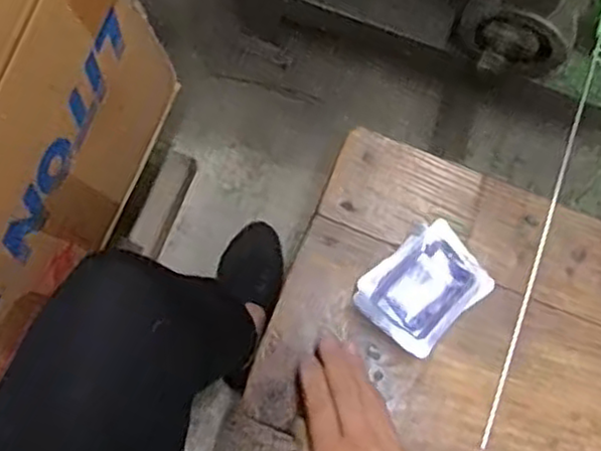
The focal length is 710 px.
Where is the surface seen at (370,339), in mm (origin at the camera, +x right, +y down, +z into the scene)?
(54, 88, 549)

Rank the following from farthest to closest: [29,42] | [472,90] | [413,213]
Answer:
[472,90] > [413,213] > [29,42]

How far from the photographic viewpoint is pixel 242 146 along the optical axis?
1076 millimetres

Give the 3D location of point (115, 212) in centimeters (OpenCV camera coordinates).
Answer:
(-19.9, -1.4, 77.8)

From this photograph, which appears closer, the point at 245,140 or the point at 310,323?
the point at 310,323

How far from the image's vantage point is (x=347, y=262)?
56.4 cm

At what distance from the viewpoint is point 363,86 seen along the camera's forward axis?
1076mm

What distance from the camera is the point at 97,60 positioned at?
62.2 cm

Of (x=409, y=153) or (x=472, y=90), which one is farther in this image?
(x=472, y=90)

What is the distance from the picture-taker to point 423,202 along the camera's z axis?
58.2 centimetres

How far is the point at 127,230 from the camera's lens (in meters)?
1.013

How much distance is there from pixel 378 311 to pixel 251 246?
50.7cm

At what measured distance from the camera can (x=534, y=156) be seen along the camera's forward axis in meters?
1.042

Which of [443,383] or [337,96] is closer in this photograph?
[443,383]

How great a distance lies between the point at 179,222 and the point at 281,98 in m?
0.243

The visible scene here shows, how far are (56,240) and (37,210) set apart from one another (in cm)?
5.7

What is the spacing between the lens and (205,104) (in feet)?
3.516

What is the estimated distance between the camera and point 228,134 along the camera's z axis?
107.6cm

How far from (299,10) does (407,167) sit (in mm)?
559

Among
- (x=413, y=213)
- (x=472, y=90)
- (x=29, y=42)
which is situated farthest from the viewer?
(x=472, y=90)

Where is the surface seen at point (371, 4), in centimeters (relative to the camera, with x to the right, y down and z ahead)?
(10.6, -32.9, 106.0)

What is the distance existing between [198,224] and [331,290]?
519 mm

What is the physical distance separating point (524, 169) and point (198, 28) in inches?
20.67
